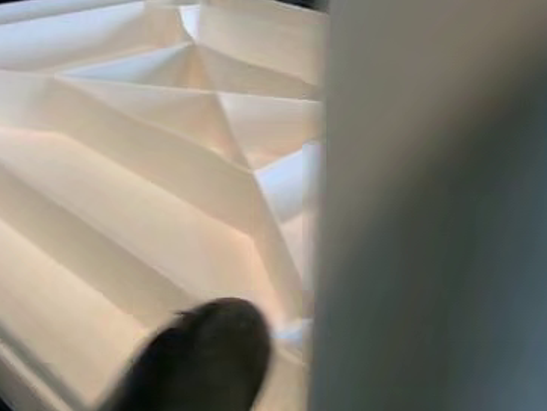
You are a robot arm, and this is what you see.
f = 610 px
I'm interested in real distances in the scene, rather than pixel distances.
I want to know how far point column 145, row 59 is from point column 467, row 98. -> approximately 0.332 m
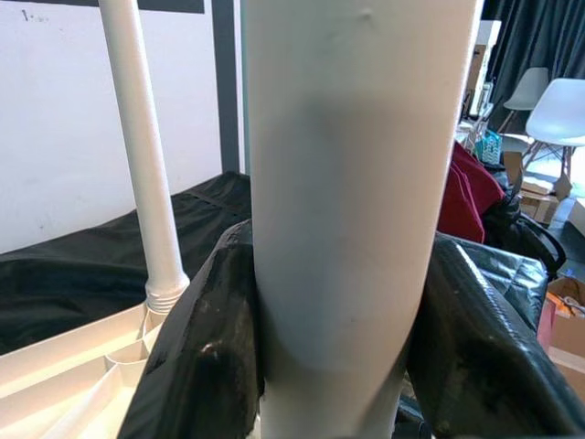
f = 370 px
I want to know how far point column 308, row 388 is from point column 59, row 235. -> approximately 0.630 m
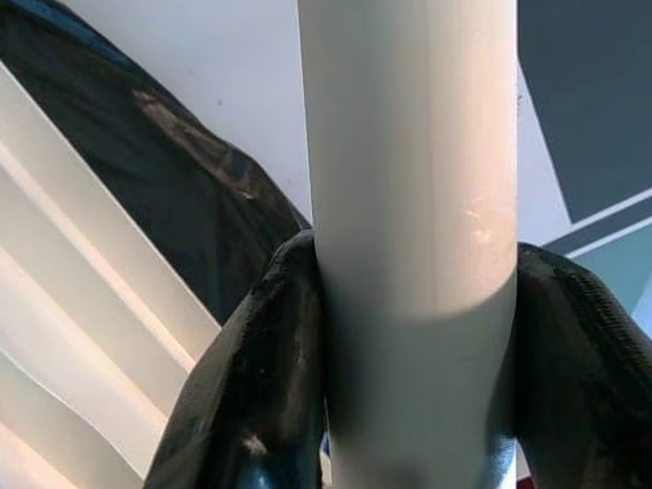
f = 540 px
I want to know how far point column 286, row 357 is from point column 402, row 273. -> approximately 0.019 m
